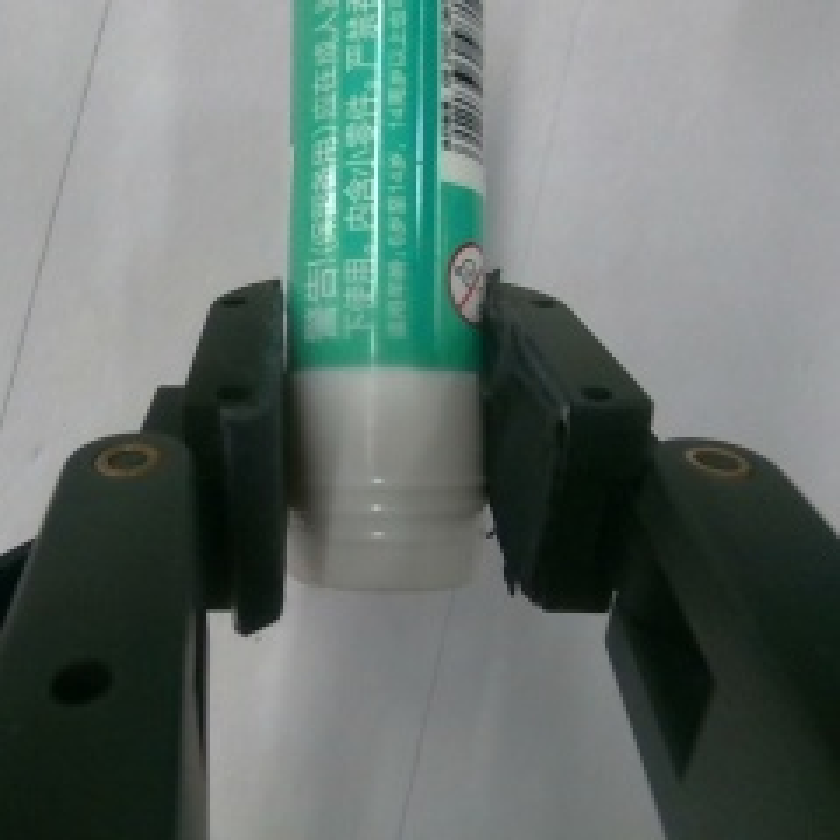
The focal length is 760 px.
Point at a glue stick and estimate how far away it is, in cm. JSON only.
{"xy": [386, 54], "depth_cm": 8.4}
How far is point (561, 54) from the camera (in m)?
0.148
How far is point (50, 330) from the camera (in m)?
0.147
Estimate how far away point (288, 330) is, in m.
0.087
